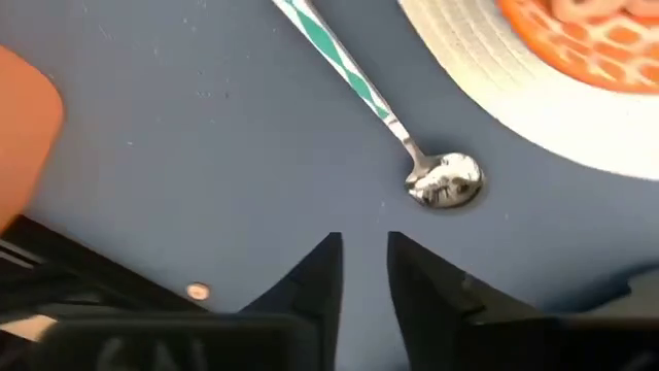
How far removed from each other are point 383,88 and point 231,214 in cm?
11.9

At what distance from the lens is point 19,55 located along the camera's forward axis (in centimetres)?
15.6

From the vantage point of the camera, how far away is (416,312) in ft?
0.255

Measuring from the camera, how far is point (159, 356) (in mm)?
35

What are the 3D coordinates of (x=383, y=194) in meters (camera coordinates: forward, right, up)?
(0.184, 0.029, -0.005)

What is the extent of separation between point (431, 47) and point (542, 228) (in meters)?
0.125

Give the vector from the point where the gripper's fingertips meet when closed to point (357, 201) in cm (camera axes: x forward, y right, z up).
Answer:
(7.9, 0.4, 1.0)

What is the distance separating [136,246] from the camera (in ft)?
0.755

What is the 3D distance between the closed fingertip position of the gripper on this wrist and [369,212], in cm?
8.4

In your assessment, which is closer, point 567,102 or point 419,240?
point 567,102

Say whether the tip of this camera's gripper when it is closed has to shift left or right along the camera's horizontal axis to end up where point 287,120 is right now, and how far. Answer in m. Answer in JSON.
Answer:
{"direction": "left", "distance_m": 0.032}

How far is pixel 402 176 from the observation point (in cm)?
17.7

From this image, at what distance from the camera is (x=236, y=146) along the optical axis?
176 millimetres

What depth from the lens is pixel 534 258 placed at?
0.203 m

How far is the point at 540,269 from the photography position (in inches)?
8.18

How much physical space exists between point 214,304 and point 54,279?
0.110 meters

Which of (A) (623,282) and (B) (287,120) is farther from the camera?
(A) (623,282)

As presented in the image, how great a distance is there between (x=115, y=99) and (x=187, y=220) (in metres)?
0.081

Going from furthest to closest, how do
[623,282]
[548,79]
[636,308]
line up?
[623,282], [636,308], [548,79]

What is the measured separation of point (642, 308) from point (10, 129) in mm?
343

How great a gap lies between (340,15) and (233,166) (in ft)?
0.313

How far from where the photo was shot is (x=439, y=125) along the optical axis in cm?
15.8

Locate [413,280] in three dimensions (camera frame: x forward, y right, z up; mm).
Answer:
(79, 20, -23)

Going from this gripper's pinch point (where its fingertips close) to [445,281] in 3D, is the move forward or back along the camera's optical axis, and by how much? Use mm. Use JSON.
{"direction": "back", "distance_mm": 40}

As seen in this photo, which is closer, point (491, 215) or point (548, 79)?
point (548, 79)

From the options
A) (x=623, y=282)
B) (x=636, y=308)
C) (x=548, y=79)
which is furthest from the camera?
(x=623, y=282)

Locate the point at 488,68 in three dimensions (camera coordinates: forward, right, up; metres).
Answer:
(0.140, 0.067, 0.050)
